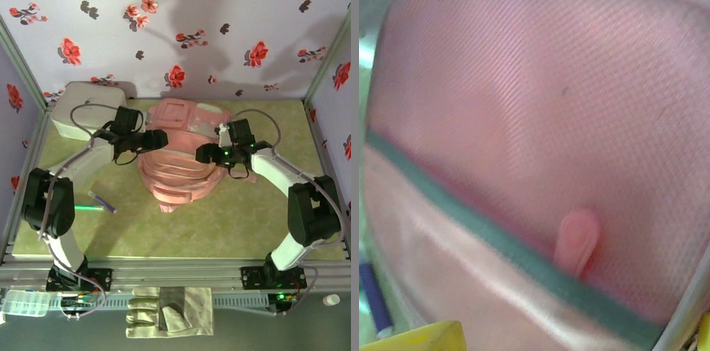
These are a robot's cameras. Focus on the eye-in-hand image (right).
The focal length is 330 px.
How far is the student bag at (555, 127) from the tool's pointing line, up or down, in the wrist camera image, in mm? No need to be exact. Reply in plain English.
Looks like 47 millimetres up.
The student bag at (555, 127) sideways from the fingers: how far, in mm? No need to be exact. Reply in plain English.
9 millimetres left, more or less.
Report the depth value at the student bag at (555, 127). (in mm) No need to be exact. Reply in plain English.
Around 119 millimetres.
